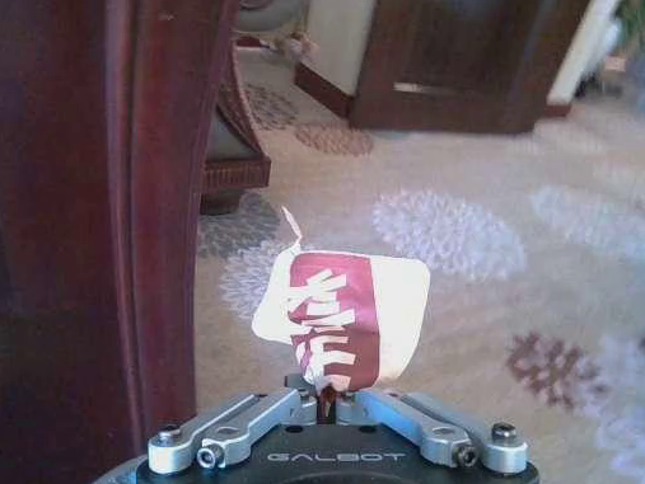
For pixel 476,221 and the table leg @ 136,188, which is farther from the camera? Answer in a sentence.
I think pixel 476,221.

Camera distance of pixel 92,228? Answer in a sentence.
Pixel 92,228 sits about 0.75 metres away.

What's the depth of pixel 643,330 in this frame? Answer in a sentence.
That's 1.20 metres.

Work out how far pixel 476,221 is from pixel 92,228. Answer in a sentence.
They're about 1.09 metres apart.

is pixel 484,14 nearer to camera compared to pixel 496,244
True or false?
false

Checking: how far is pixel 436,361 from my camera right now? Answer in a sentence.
Pixel 436,361 sits about 0.99 metres away.

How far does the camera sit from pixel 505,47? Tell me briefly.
1.96 metres.

